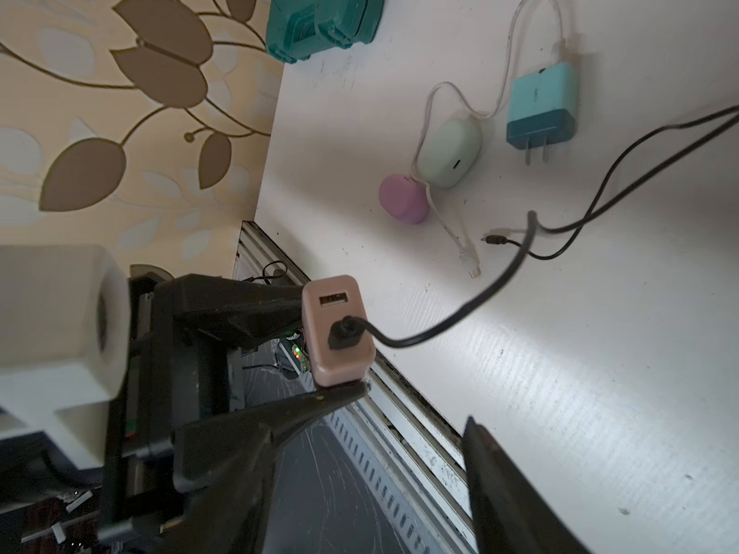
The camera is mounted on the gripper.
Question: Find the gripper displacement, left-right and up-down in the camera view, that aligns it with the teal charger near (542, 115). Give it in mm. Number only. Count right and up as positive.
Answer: 122, 79

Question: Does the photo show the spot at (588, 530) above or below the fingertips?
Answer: below

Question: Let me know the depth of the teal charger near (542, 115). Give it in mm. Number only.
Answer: 220

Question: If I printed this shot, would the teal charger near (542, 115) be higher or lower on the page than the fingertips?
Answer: higher

